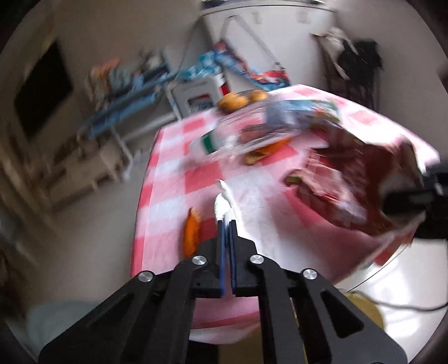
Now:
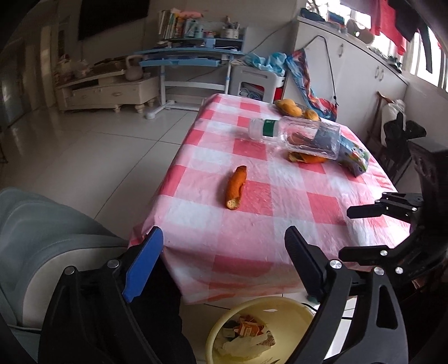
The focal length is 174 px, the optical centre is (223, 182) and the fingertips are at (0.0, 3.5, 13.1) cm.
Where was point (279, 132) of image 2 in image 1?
[223, 140]
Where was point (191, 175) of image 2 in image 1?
[151, 245]
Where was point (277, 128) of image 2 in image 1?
[219, 138]
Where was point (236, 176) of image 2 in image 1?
[186, 226]
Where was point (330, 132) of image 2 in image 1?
[276, 106]
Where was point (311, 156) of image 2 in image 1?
[270, 145]
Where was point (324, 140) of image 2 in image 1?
[274, 119]
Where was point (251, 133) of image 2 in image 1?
[197, 158]
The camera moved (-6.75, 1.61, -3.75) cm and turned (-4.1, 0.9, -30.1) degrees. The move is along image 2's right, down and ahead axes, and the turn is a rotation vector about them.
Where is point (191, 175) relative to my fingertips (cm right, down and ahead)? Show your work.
Same point in image 1: (151, 245)
Lens distortion: too large to triangulate
Depth ≈ 22.1 cm
Right of the camera = (x - centre x) · depth / focal length = (191 - 223) · 22.1 / 174 = -4.1 cm
Down from the camera = (y - centre y) · depth / focal length = (175 - 182) · 22.1 / 174 = -0.9 cm
Offset = (right, down, depth) - fingertips = (-4.1, -0.9, 22.1) - (0.0, 3.5, 13.1) = (-4.1, -4.4, 9.0) cm
Between the fingers? no
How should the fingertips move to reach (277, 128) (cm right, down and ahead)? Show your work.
Same point in image 1: (219, 138)
Lens distortion: too large to triangulate
Depth ≈ 25.7 cm
Right of the camera ≈ 8.6 cm
Down from the camera ≈ -8.5 cm
Offset = (right, down, depth) - fingertips = (8.6, -8.5, 25.7) - (0.0, 3.5, 13.1) = (8.6, -12.0, 12.6) cm
Between the fingers? no
